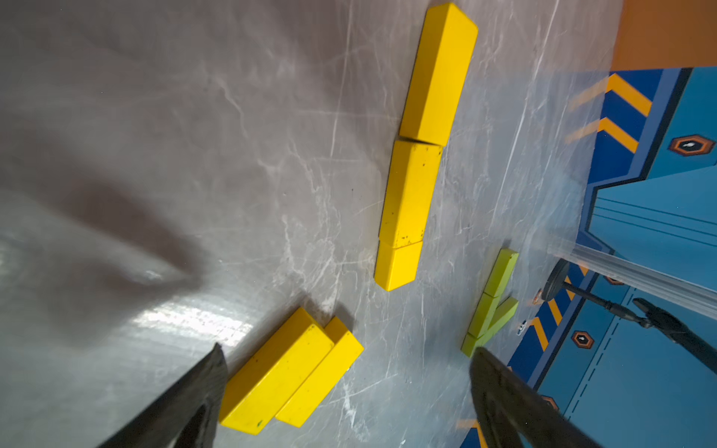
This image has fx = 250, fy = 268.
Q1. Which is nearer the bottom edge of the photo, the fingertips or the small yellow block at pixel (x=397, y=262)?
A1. the fingertips

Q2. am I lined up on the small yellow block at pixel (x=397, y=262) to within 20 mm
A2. no

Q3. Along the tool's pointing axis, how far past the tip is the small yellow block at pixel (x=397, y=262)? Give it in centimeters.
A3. 7.1 cm

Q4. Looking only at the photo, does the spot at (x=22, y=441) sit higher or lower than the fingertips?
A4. lower

